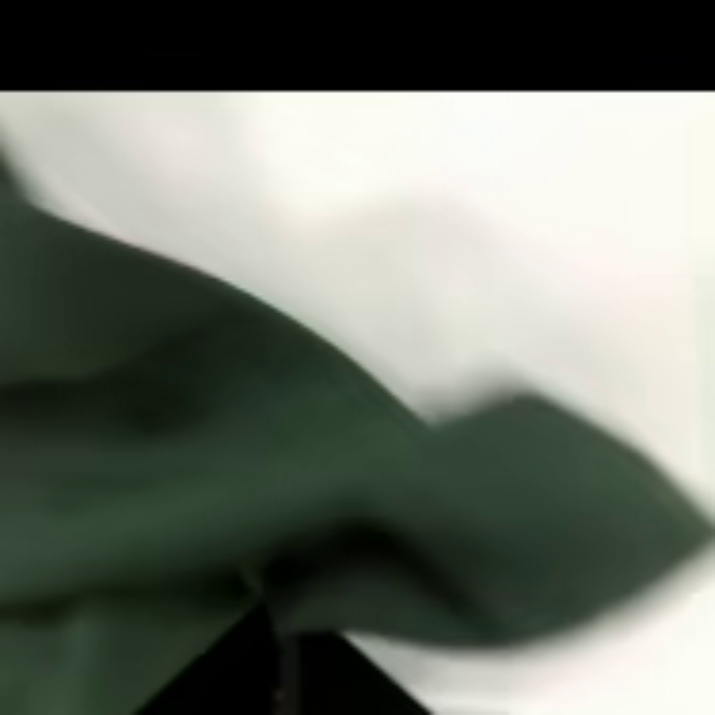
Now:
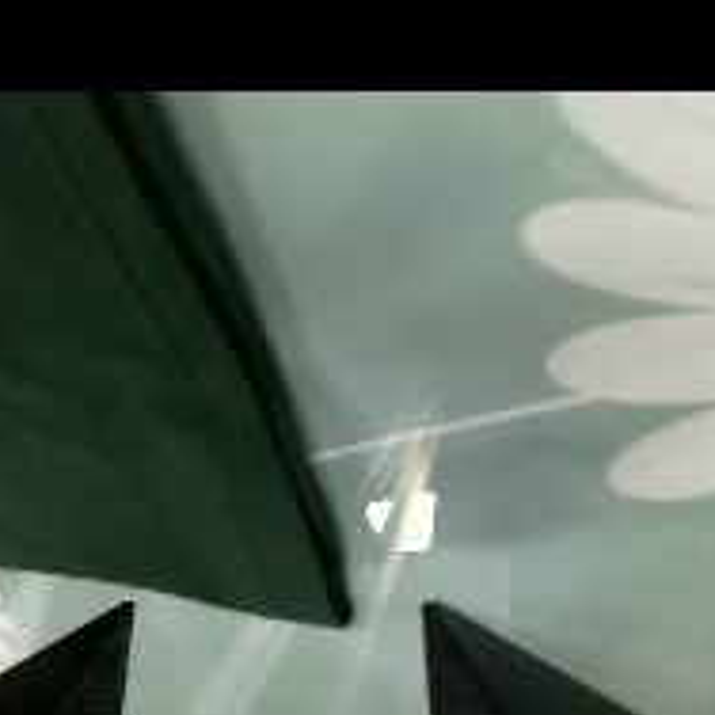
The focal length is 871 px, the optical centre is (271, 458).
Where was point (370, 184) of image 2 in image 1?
out of view
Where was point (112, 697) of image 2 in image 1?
on the gripper
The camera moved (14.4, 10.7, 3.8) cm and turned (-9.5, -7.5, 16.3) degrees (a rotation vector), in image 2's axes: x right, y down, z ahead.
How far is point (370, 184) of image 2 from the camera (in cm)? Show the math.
Match in image 1: out of view, so can't triangulate
Depth by eye ≈ 14.2 cm
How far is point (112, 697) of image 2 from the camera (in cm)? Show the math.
Match in image 1: it moves with the camera, so can't triangulate
Depth by eye ≈ 17.8 cm
